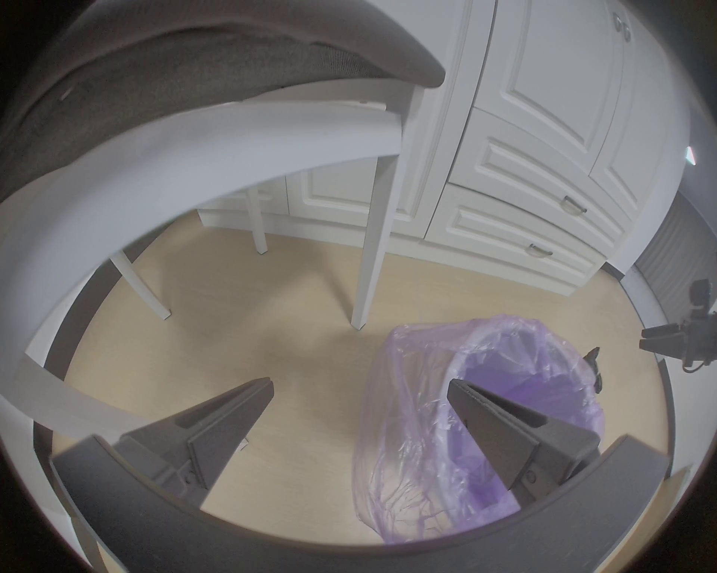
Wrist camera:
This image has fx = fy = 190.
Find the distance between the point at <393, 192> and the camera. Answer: 199 mm
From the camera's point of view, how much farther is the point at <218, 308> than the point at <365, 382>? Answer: 58 mm
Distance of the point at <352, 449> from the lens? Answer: 269 mm
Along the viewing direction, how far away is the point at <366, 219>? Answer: 521 mm
